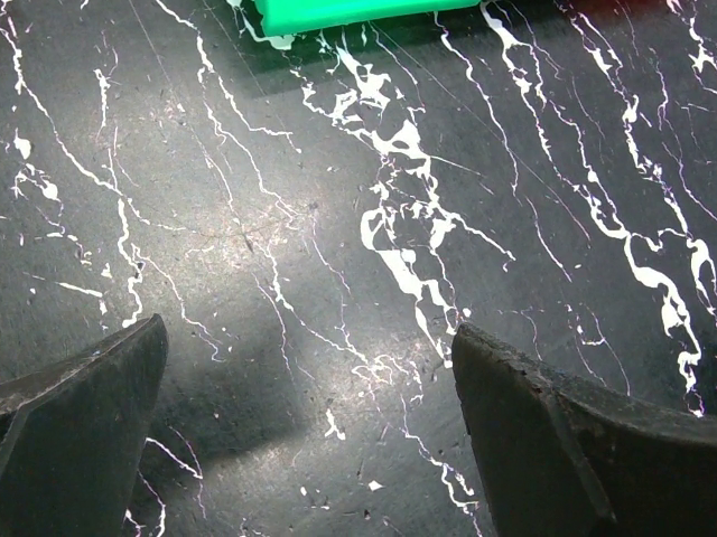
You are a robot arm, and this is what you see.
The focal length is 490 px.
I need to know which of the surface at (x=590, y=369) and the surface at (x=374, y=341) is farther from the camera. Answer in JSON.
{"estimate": "surface at (x=590, y=369)"}
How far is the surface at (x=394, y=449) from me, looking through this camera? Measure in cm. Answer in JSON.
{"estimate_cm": 23.5}
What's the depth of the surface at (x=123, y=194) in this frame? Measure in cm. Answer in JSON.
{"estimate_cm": 20.6}
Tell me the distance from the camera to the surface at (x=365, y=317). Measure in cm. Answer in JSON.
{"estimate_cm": 23.9}
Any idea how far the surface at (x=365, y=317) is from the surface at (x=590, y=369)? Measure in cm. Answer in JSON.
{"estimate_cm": 13.8}
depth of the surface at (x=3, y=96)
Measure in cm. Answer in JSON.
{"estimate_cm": 19.4}
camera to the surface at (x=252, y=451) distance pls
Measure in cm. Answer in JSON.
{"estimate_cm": 21.0}
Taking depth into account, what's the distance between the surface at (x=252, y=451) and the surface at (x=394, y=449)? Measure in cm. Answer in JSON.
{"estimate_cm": 6.9}
